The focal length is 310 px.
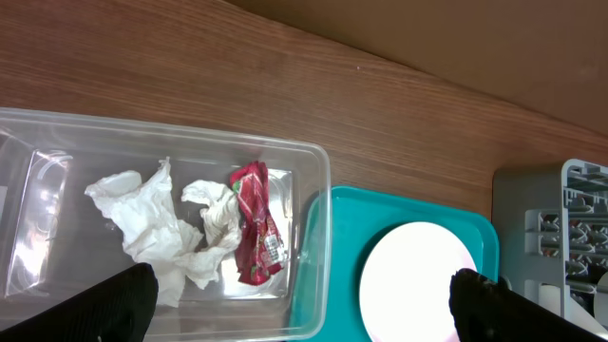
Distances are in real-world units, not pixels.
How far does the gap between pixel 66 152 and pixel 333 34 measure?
1.213 feet

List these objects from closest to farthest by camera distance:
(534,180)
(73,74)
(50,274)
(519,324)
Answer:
(519,324)
(50,274)
(73,74)
(534,180)

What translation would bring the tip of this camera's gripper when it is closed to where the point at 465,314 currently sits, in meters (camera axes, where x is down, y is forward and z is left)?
(0.007, -0.007, -0.047)

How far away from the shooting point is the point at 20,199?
1.053 ft

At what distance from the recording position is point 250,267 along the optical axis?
337mm

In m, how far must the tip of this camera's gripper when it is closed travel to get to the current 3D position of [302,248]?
0.299

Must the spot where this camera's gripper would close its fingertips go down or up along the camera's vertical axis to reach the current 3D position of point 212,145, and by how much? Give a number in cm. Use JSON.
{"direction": "up", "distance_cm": 6.0}

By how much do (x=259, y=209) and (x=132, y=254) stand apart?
0.137 metres

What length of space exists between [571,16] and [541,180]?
0.687 ft

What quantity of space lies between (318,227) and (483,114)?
0.387 meters

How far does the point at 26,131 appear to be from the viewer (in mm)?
291

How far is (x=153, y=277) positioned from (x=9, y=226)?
339mm

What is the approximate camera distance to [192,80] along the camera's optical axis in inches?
15.55

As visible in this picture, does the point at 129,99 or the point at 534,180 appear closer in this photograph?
the point at 129,99

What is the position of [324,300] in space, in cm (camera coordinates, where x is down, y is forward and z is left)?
(12.3, 29.3, -1.8)

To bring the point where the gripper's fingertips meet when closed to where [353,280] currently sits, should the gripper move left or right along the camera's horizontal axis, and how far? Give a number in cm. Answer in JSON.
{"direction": "right", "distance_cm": 6.5}

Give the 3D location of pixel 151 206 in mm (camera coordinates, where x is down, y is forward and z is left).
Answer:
(36, 316, 159)

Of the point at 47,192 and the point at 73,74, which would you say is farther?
the point at 73,74

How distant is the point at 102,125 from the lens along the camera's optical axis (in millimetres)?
269

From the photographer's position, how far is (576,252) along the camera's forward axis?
0.461 metres

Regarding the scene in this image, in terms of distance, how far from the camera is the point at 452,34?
40.0cm

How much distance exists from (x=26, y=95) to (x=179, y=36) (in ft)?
0.600

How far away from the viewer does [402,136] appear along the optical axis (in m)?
0.469

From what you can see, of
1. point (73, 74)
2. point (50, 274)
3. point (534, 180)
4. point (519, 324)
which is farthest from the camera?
point (534, 180)

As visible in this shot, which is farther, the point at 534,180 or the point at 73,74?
the point at 534,180

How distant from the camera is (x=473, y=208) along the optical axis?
48.6cm

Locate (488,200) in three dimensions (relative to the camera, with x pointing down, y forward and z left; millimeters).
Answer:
(47, 496, -296)
